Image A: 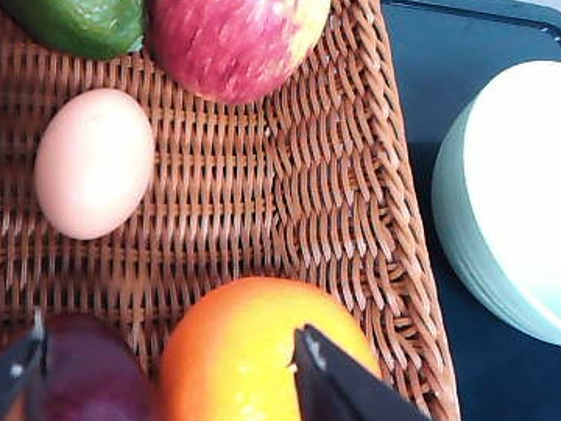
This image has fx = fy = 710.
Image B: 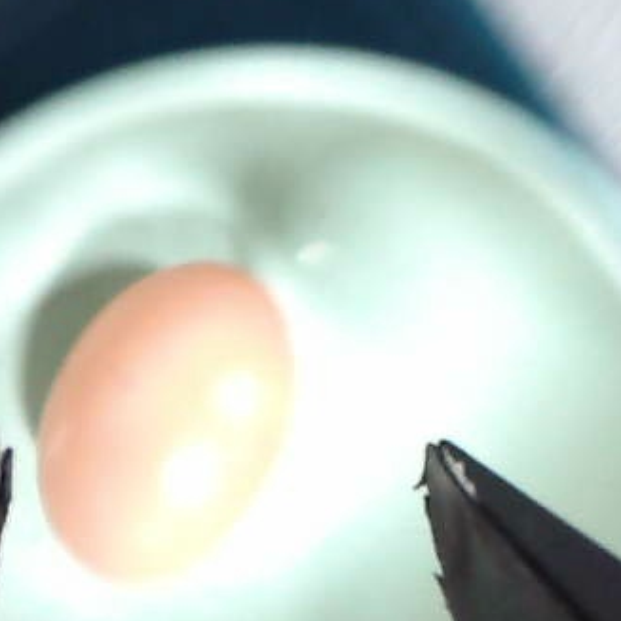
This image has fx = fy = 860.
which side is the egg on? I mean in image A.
left
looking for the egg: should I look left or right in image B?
left
